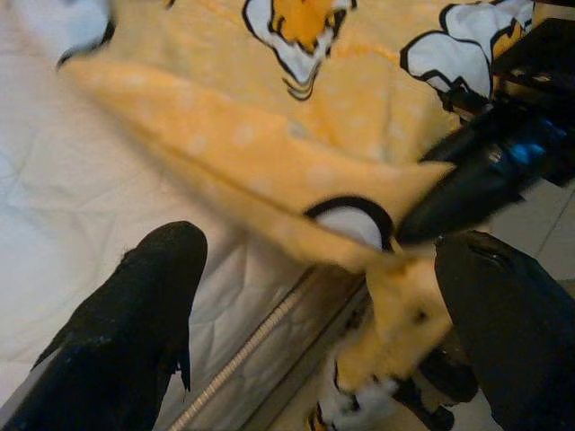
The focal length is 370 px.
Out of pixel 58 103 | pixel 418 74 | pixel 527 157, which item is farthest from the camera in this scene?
pixel 58 103

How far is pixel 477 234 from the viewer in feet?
0.30

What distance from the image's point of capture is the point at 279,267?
0.32 m

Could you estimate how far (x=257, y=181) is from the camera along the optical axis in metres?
0.17

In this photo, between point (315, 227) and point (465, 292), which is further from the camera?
point (315, 227)

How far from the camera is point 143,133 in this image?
0.22m

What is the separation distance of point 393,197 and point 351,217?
1.9cm

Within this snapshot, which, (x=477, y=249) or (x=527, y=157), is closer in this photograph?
(x=477, y=249)

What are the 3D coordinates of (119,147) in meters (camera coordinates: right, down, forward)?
(-0.149, -0.060, 0.320)

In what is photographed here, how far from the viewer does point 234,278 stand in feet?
0.94

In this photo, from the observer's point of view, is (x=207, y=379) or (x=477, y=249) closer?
(x=477, y=249)

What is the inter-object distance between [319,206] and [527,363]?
103mm

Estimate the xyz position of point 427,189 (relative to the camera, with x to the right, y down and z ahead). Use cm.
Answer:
(5.6, -1.1, 15.2)

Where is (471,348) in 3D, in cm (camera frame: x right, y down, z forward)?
(3.9, 2.8, 7.9)

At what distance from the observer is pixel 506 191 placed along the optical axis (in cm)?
14.7

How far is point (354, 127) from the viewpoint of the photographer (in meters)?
0.22

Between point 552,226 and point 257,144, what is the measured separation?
40.15 inches

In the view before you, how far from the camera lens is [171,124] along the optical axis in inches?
8.01

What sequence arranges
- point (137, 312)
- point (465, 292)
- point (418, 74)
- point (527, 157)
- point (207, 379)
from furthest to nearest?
1. point (207, 379)
2. point (418, 74)
3. point (527, 157)
4. point (465, 292)
5. point (137, 312)

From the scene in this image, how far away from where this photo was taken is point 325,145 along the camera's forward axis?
6.28 inches

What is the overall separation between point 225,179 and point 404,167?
0.09 metres

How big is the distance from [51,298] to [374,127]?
0.796 feet

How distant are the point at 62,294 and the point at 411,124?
10.07 inches
